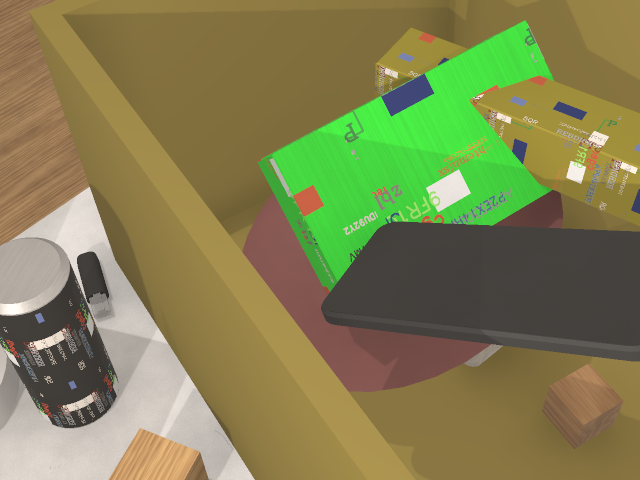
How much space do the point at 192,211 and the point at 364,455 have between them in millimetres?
137

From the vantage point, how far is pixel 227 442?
568 mm

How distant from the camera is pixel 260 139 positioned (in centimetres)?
64.5

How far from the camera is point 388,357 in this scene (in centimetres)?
52.5

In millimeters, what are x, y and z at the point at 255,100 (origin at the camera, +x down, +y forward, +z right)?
(-95, 617, -44)

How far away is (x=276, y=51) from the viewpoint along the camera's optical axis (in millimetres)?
598

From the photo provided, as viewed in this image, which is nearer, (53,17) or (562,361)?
(53,17)

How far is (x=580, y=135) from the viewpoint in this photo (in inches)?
18.85

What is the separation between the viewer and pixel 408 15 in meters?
0.646

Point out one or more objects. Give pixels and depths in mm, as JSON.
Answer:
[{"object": "can", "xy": [53, 334], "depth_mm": 499}, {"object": "box", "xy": [408, 158], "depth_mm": 489}]

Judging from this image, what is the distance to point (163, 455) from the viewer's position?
1.706ft

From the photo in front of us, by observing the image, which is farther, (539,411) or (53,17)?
(539,411)

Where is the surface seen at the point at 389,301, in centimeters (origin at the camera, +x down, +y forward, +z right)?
(2.9, 42.3, 3.2)

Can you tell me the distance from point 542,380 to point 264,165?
23.5 centimetres

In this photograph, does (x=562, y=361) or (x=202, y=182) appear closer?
(x=562, y=361)

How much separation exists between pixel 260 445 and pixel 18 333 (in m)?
0.144

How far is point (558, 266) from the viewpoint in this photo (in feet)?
1.329

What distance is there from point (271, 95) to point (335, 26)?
0.064 meters
